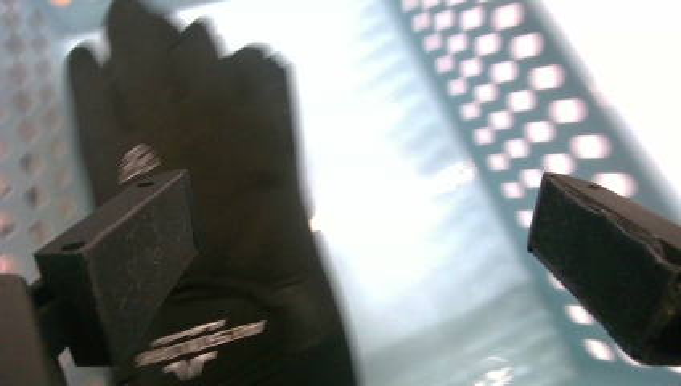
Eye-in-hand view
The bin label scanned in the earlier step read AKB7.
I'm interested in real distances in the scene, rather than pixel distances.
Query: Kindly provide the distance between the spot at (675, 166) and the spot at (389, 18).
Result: 19.1 centimetres
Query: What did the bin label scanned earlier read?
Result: The bin label read AKB7.
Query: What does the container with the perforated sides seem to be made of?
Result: Blue-grey plastic
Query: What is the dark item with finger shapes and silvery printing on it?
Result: It is a black glove.
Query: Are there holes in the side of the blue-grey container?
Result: Yes, the side of the container has rows of holes.
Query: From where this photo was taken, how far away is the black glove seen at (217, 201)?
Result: 13.6 centimetres
